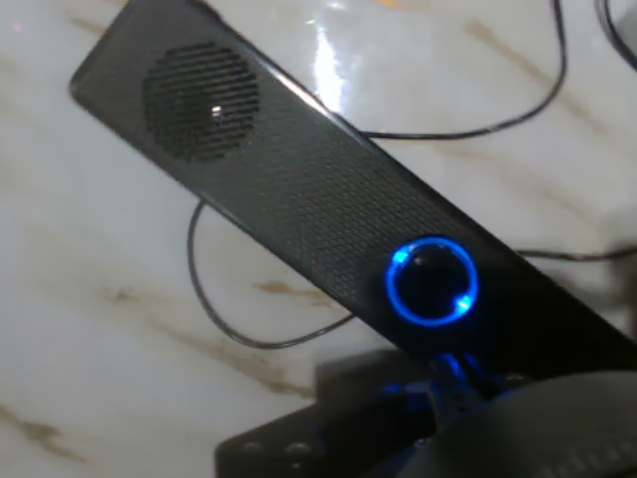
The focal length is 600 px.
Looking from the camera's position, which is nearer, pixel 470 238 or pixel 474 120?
pixel 470 238

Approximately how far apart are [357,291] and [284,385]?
0.09 meters

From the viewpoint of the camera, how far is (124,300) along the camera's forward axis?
0.30 meters

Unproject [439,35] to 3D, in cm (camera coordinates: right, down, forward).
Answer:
(5.7, -9.6, 28.0)

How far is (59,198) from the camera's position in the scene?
299mm

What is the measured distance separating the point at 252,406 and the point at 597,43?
242mm

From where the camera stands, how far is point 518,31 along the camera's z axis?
10.90 inches

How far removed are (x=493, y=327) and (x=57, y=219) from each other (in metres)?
0.21

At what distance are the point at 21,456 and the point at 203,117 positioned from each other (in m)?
0.20

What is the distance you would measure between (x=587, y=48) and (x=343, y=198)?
143mm

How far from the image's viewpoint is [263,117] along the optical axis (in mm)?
233

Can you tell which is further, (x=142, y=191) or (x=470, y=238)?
(x=142, y=191)

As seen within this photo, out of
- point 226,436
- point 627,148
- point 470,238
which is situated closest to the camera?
point 470,238

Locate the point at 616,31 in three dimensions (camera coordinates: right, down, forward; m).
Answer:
(0.138, -0.096, 0.271)

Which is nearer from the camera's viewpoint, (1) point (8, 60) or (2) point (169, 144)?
(2) point (169, 144)

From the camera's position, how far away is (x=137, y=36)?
23.4 centimetres

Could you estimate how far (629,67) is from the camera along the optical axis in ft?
0.90

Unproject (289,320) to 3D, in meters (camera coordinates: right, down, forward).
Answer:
(-0.014, 0.040, 0.298)

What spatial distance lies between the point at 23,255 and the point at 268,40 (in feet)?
0.52

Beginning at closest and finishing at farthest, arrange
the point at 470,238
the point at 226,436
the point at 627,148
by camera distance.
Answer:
the point at 470,238 < the point at 627,148 < the point at 226,436

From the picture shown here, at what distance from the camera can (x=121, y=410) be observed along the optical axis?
308 millimetres

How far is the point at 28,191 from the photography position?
0.30 metres

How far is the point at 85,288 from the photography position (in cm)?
30.3
